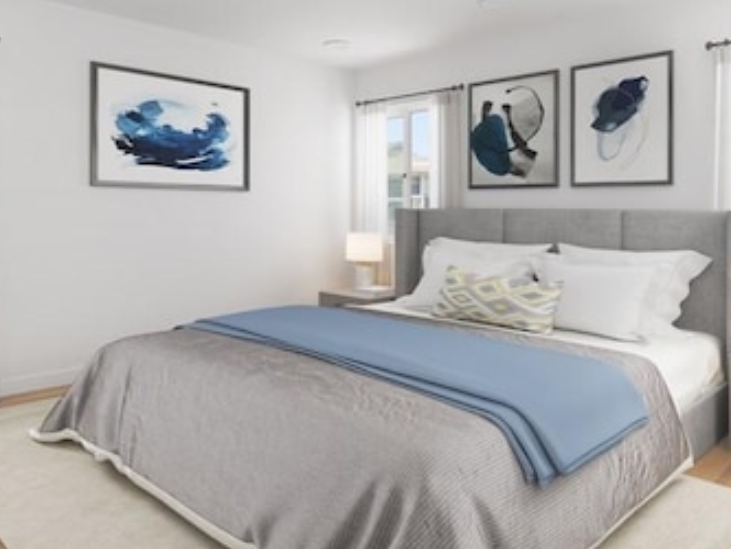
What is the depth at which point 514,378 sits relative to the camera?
2.37 meters

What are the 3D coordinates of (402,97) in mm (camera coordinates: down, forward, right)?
(-1482, 5288, 295)

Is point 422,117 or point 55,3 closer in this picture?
point 55,3

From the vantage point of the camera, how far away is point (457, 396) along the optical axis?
87.7 inches

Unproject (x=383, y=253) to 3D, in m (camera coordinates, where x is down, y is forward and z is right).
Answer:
(-0.19, 5.37, 0.12)

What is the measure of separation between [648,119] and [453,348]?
7.46ft

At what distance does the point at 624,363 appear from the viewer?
2.81m

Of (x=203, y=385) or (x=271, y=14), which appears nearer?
(x=203, y=385)

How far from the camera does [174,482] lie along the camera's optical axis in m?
2.47

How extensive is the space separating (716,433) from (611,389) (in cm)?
140

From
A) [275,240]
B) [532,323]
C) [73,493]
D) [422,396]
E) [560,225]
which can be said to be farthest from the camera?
[275,240]

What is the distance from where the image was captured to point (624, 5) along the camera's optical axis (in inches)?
160

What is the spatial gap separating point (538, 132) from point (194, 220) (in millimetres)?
2549

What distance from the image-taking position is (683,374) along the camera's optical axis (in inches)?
125

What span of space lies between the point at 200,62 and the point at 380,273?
230 cm

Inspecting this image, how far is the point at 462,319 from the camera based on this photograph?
3723mm

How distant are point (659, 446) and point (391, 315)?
146 centimetres

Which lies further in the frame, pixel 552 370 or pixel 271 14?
pixel 271 14

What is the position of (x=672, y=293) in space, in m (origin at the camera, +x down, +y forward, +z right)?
(0.08, 3.71, 1.64)

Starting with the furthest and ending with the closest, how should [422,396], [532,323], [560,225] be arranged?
[560,225], [532,323], [422,396]

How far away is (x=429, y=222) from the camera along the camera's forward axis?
196 inches

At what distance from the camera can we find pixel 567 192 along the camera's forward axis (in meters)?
4.47

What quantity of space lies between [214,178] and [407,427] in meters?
3.27
